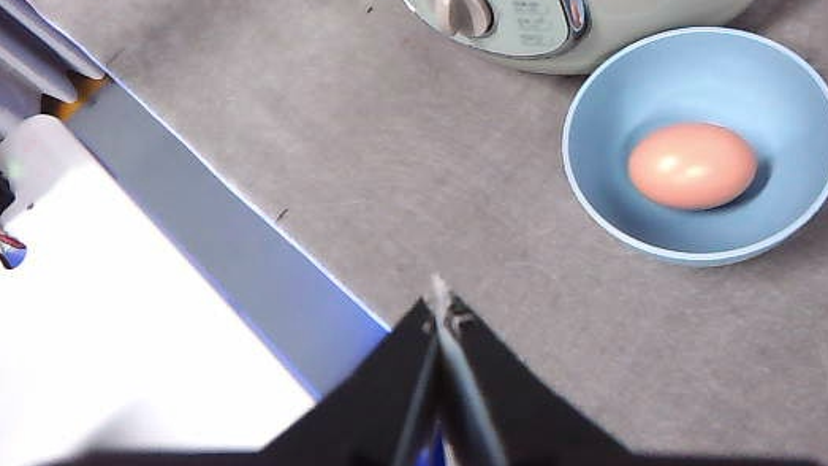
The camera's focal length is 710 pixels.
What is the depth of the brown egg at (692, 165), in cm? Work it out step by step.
Real size ≈ 4.3 cm
Edges: (692, 124), (692, 210)
Size in pixels = 210 − 124 = 86 px
Distance = focal length × real size ÷ size in pixels = 710 × 4.3 ÷ 86 = 35.5 cm
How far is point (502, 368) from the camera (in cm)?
10.1
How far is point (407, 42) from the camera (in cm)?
47.6
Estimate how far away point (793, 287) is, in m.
0.34
